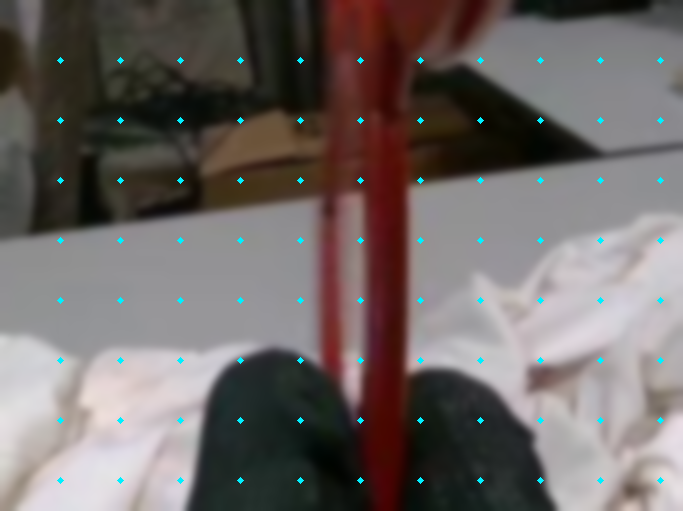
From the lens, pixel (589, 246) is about 54.3 centimetres away.
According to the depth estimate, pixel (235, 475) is 7.1 centimetres from the camera.
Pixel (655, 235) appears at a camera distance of 55.3 centimetres.
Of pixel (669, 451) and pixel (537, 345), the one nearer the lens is pixel (669, 451).
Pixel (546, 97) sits 97.2 centimetres from the camera.
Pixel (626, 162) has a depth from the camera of 80.2 centimetres.
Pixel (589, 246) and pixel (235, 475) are 49.3 centimetres apart.
